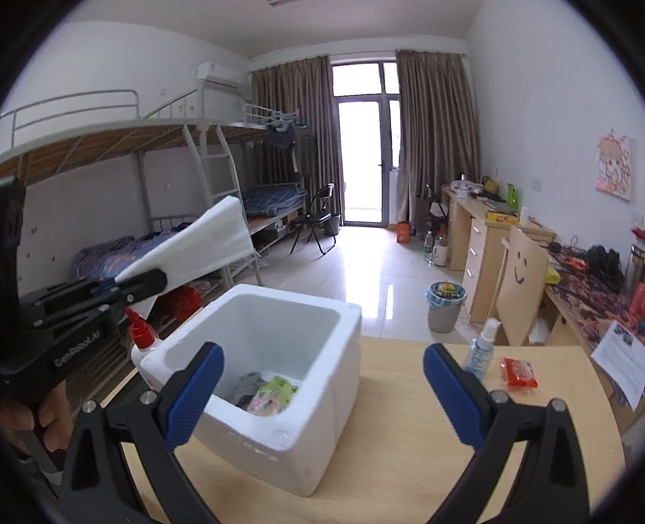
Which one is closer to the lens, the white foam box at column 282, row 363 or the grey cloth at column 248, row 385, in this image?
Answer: the grey cloth
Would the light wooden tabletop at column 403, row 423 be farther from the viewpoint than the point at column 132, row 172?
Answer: no
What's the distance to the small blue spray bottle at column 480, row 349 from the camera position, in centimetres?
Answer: roughly 27.6 cm
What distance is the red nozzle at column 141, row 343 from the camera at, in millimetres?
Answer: roughly 221 mm
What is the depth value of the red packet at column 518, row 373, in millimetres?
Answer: roughly 285 mm
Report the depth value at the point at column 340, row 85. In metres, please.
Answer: roughly 2.885 m
